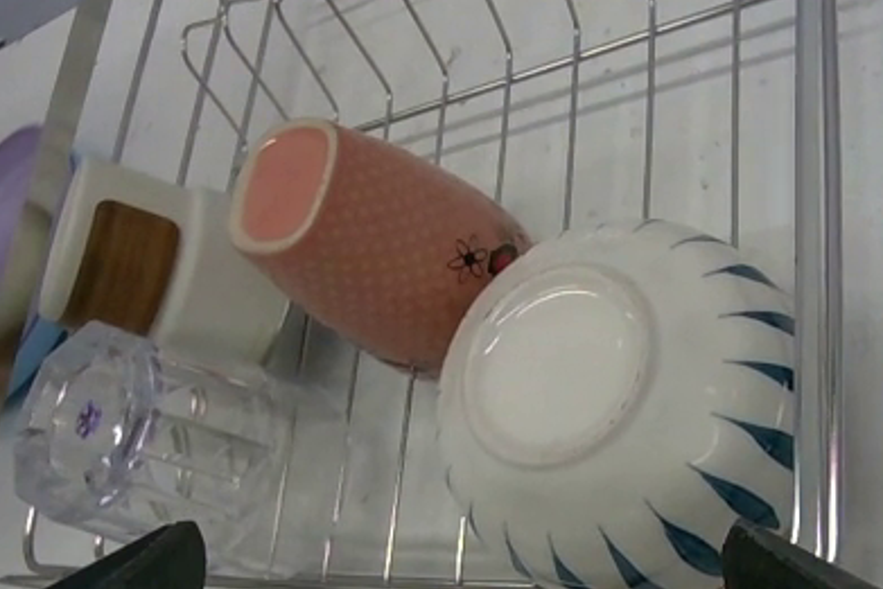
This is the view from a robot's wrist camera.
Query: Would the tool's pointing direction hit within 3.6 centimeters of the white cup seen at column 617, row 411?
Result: no
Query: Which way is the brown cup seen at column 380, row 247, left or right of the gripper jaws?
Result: left
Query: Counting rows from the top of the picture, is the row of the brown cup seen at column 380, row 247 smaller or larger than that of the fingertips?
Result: smaller
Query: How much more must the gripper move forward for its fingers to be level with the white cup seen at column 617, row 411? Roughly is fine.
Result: 5 centimeters
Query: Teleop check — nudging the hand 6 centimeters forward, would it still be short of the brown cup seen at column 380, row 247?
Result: yes
